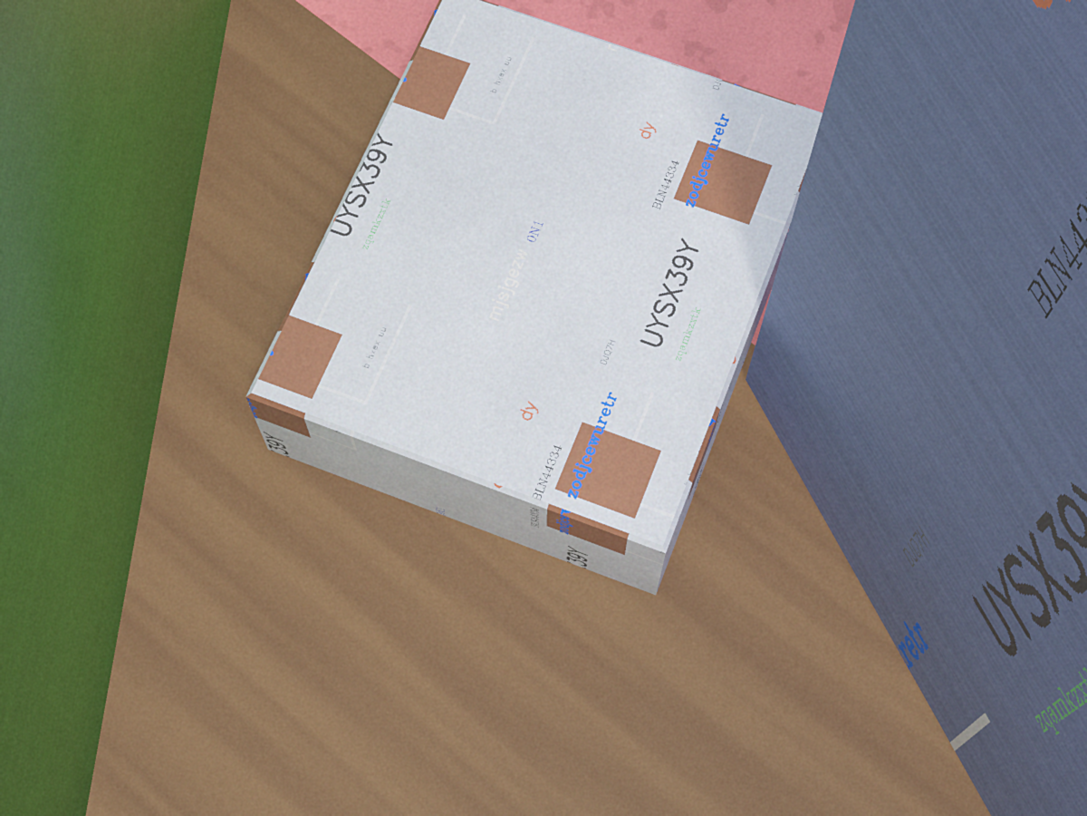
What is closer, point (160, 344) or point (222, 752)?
point (222, 752)

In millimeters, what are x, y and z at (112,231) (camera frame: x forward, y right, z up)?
(283, -70, 29)

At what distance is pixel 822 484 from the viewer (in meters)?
0.305

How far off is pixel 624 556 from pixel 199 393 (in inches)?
3.44

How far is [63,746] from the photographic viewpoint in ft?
0.913

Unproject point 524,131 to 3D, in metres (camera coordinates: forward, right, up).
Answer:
(0.311, -0.003, 0.050)

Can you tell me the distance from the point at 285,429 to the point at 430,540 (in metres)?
0.033

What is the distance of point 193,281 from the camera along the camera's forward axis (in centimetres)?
33.1

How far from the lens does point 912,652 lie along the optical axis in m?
0.297

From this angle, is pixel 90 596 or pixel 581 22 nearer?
pixel 90 596

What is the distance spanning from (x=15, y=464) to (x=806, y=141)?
0.490 feet

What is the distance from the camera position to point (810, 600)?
1.011 ft

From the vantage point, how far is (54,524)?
0.867 ft

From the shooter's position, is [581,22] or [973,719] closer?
[973,719]

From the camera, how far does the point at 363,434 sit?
29.0cm

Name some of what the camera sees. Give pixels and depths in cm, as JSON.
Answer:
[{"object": "box", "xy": [540, 288], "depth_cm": 30.0}]

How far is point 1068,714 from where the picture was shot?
24.2 centimetres

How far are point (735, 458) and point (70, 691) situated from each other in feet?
0.405
